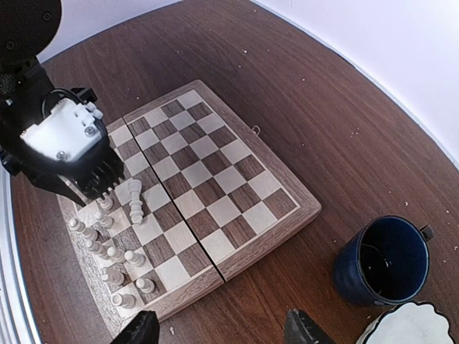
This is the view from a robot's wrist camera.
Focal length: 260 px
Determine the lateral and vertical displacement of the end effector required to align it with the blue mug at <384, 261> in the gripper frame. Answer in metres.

0.202 m to the right, 0.106 m down

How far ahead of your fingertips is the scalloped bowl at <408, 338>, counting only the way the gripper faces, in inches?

2.2 in

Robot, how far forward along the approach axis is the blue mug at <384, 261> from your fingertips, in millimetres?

148 mm

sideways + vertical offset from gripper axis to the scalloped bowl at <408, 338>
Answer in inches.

8.1 in to the right, 5.8 in down

